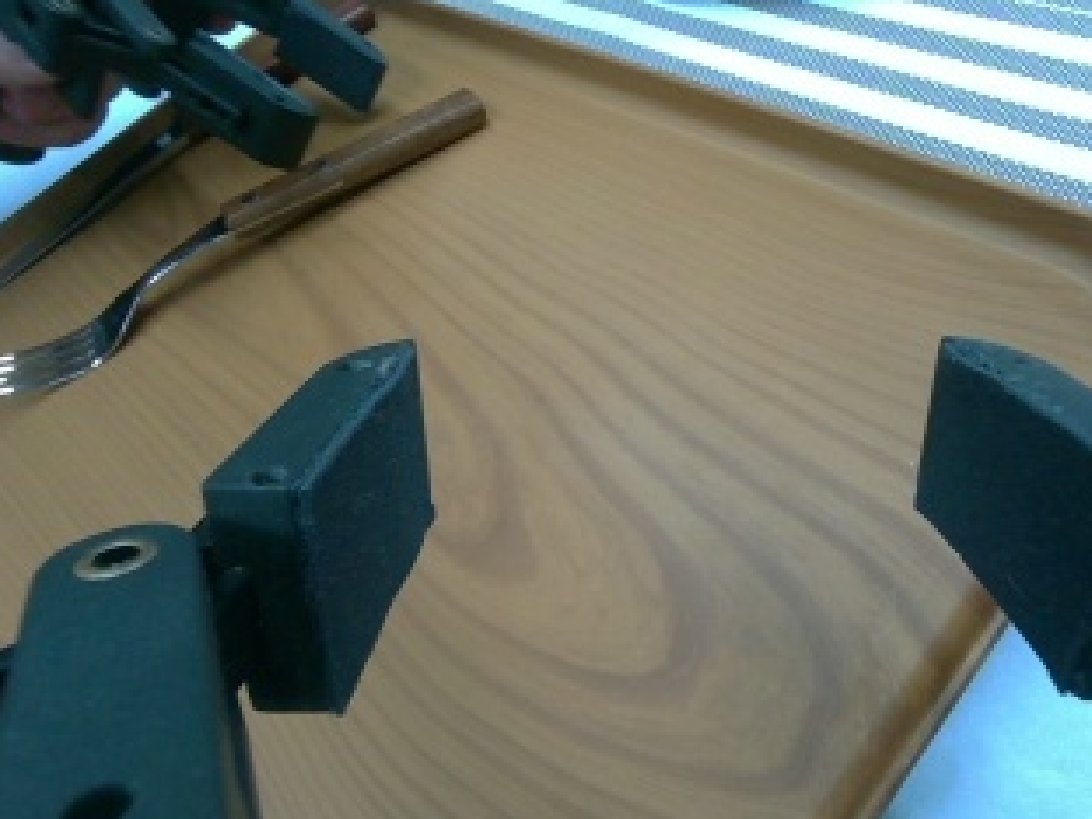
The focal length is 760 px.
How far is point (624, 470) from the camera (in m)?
0.185
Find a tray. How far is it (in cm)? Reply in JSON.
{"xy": [677, 274], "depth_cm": 21.5}
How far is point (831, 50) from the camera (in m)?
0.258
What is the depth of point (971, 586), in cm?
15.0
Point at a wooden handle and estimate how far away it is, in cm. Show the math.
Location: (449, 117)
Edges: (227, 226), (479, 104)
Size in the image = √((479 - 227)² + (226 - 104)²) = 280 px
True size ≈ 9.7 cm
Depth = focal length × true size / size in the image = 760 × 9.7 / 280 = 26.3 cm
